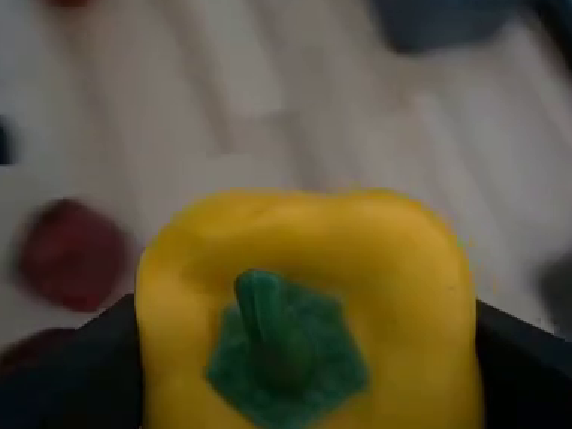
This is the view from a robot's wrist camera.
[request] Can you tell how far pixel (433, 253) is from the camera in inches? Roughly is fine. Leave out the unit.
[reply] 4
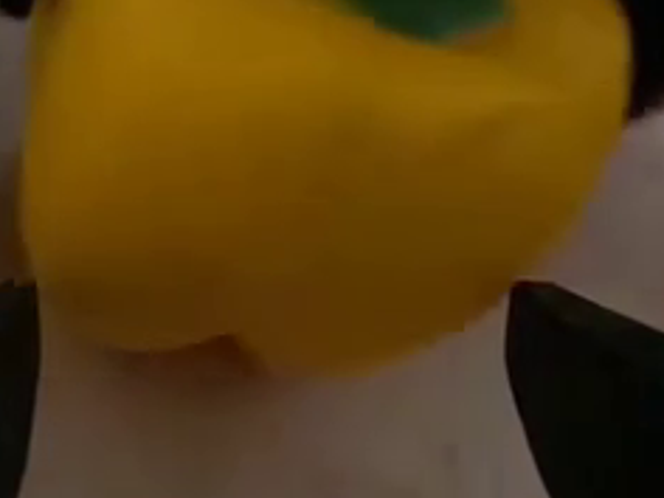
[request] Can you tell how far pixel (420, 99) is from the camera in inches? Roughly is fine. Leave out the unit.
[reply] 4
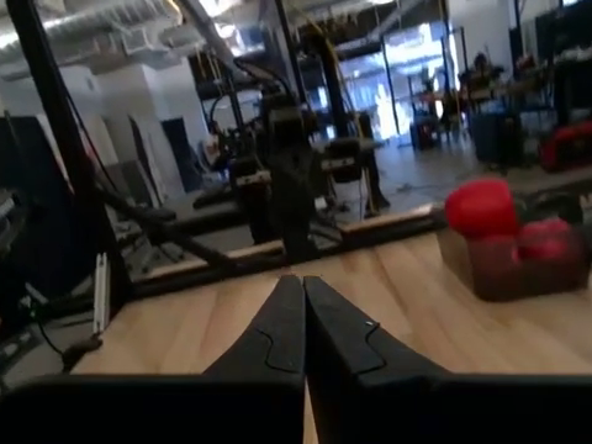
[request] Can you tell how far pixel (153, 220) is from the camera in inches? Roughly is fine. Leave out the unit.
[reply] 30
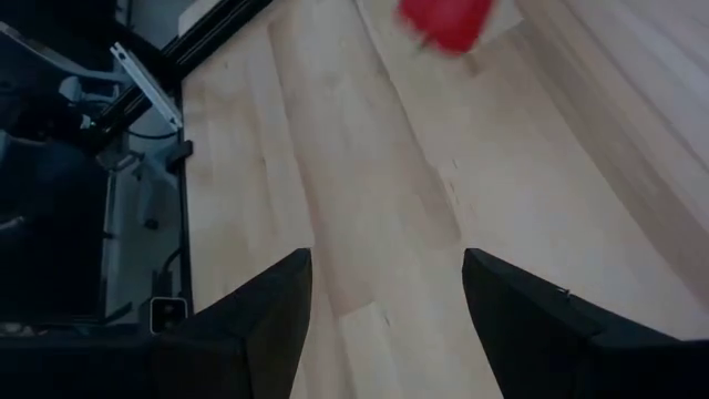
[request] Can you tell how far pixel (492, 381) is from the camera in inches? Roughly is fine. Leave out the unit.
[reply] 10
